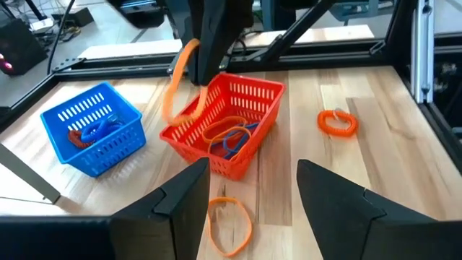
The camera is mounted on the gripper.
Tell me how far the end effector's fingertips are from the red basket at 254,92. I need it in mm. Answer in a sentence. That's about 259 millimeters.
